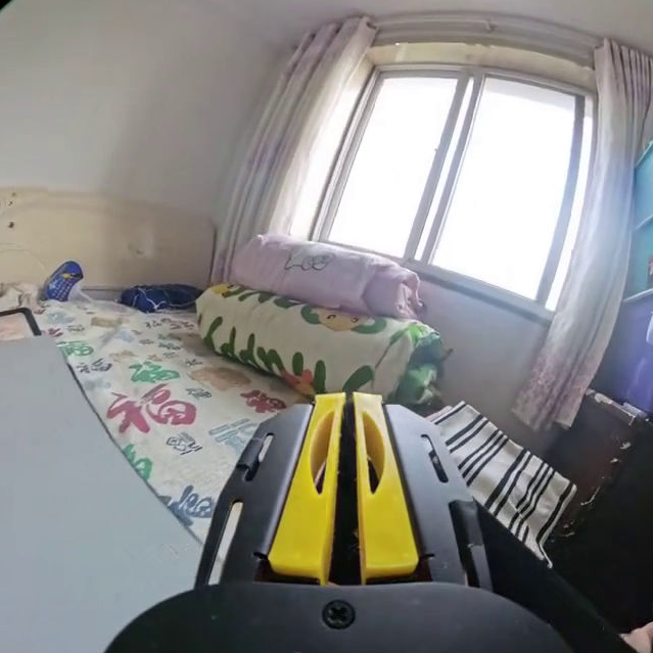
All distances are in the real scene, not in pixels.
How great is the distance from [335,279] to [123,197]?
3.089 meters

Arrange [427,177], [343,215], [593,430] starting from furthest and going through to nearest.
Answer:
[343,215] > [427,177] > [593,430]

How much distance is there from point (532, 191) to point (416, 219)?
122.2 cm

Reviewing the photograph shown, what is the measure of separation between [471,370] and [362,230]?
2042 mm

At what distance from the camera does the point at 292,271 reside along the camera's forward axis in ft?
6.844

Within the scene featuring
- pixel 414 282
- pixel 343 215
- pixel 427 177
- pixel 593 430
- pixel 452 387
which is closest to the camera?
pixel 593 430

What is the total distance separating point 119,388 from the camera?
46.80 inches

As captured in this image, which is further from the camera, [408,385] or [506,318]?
[506,318]

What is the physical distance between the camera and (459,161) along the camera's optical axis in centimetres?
262.6

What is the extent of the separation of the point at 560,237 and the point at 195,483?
3.074 metres

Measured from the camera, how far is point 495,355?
2.107 metres

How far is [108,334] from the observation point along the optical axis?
1.833 m

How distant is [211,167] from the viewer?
3.775m

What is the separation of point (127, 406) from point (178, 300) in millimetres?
2353

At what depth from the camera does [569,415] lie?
1384 mm

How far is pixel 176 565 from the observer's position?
45.8cm

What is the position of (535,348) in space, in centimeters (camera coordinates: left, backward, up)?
(-165.3, -191.5, -10.2)

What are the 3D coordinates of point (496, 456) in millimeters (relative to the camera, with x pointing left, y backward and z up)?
(-727, -1001, -524)

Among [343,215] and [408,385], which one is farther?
[343,215]

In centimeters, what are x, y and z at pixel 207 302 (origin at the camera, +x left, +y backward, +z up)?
(97.7, -231.0, 22.1)

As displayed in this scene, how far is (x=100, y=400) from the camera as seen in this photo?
103.8 cm

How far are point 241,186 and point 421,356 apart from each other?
312.1 cm

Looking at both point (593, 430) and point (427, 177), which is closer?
point (593, 430)
